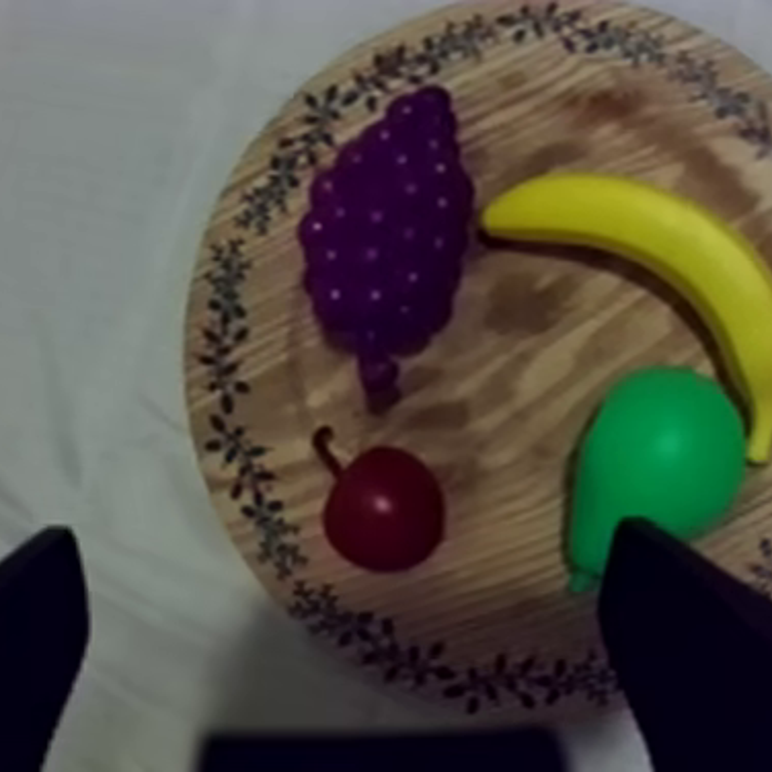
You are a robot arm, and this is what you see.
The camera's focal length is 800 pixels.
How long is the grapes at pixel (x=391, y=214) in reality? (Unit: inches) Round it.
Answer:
Approximately 5 in.
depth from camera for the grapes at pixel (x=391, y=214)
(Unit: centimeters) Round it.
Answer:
Approximately 31 cm.
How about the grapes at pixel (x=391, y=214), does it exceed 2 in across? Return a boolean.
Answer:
True
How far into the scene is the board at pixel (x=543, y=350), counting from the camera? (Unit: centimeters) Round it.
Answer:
Approximately 34 cm.
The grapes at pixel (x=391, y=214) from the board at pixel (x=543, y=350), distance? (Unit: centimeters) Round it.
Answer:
Approximately 9 cm.
